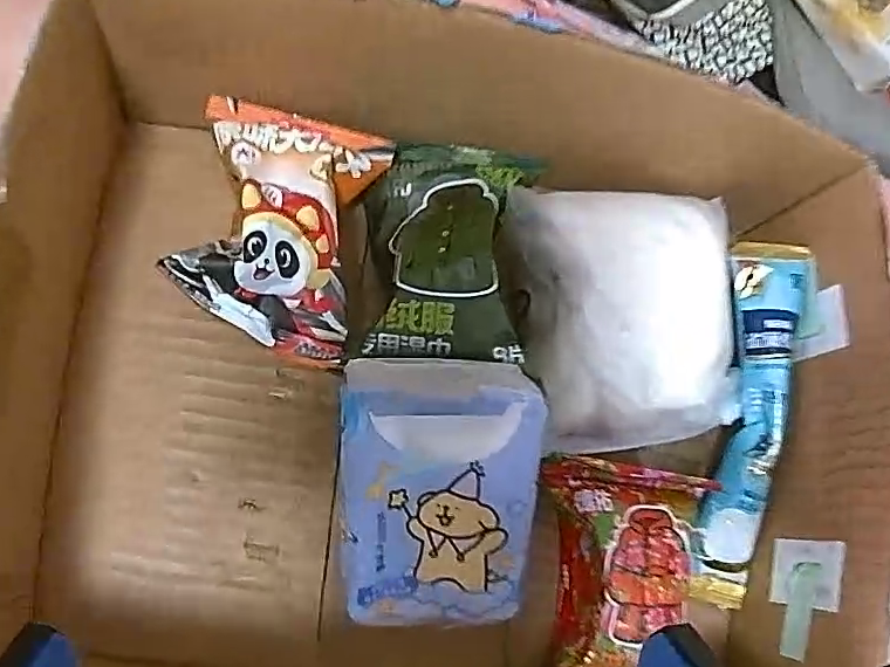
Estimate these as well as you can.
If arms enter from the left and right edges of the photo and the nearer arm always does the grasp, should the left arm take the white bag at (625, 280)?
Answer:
no
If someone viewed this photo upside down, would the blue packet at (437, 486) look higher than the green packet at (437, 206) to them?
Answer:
yes
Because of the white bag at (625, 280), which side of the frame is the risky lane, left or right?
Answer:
right
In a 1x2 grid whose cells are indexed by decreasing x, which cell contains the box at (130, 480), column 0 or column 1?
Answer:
column 1
